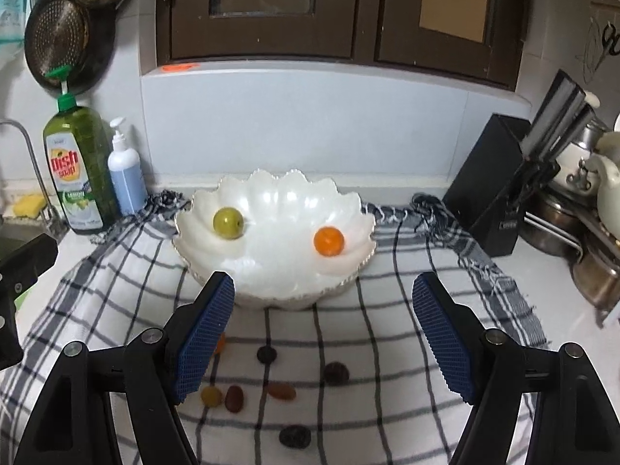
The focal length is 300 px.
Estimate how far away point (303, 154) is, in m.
0.535
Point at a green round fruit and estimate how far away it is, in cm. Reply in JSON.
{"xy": [228, 222], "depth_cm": 43.6}
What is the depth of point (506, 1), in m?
0.467
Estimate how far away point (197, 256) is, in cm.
38.4
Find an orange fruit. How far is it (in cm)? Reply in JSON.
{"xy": [328, 239], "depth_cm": 43.2}
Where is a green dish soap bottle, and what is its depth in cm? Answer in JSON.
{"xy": [76, 142], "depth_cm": 34.4}
